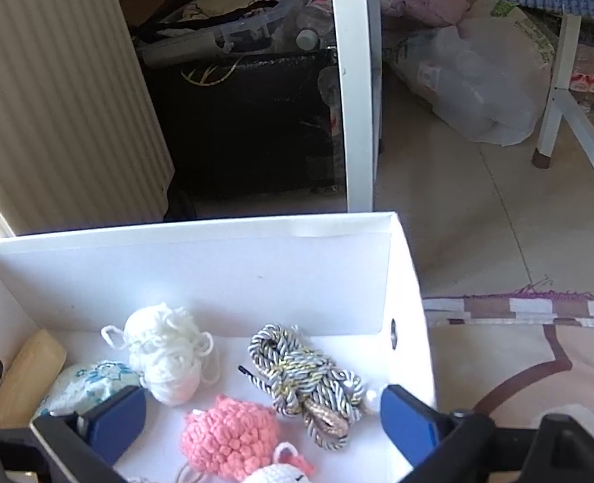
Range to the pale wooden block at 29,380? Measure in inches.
The pale wooden block at 29,380 sits about 10.5 inches away.
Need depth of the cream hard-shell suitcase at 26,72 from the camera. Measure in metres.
0.313 metres, roughly.
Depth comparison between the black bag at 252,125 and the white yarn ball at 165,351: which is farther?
The black bag is farther.
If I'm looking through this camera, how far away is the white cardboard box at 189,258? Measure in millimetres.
The white cardboard box at 189,258 sits about 247 millimetres away.
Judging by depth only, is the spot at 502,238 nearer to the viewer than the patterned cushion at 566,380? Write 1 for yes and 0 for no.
0
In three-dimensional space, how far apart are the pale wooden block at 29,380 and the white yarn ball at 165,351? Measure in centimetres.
They're about 12.1 centimetres apart.
